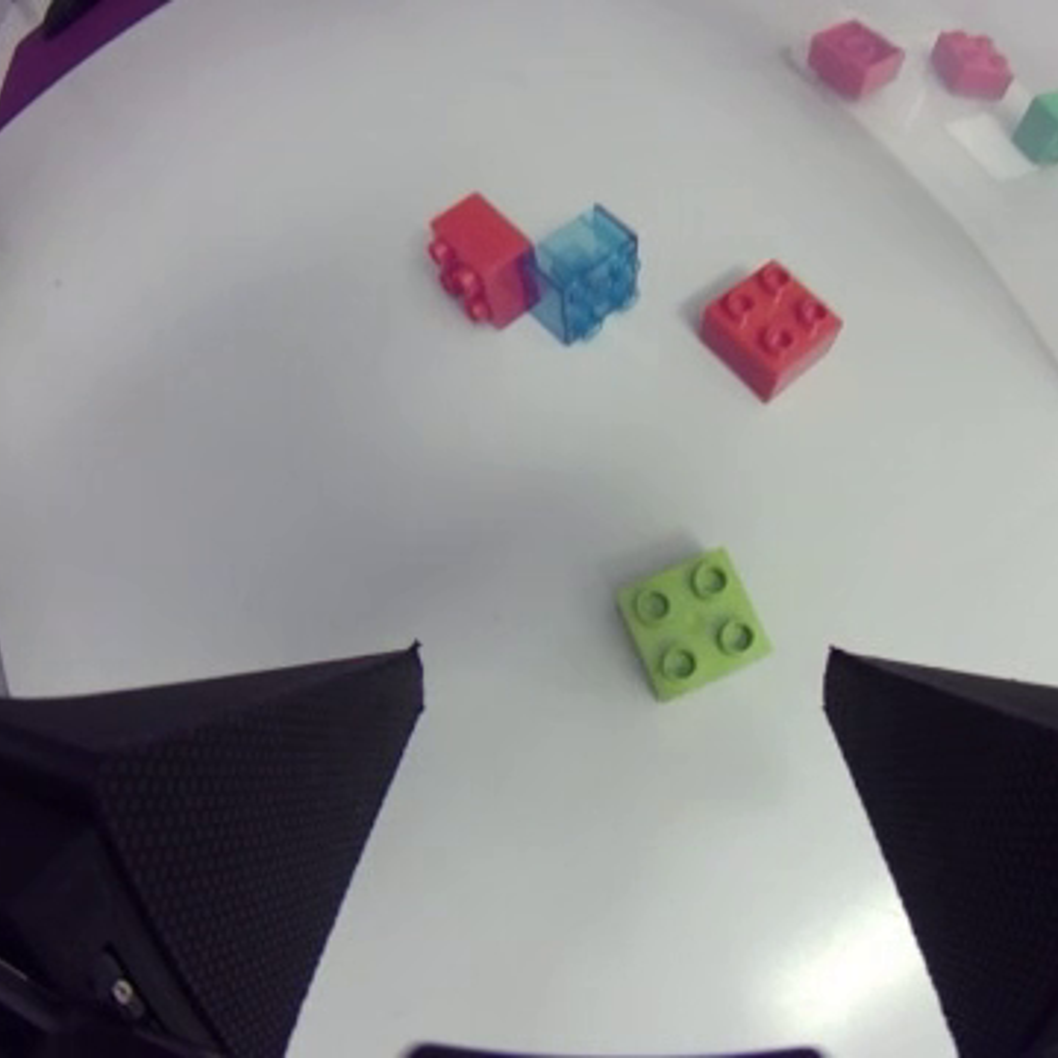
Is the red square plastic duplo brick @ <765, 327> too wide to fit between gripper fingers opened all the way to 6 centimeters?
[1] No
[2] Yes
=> 1
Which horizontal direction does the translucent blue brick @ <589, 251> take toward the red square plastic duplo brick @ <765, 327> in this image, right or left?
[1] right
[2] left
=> 1
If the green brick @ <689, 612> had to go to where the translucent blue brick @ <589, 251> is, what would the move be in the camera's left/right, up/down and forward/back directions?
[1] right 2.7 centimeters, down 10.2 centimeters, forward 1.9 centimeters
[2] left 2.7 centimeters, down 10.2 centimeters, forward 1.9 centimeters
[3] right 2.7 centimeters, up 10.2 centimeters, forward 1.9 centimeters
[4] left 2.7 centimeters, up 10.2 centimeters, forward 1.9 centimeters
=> 4
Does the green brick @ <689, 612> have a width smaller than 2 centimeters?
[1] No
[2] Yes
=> 1
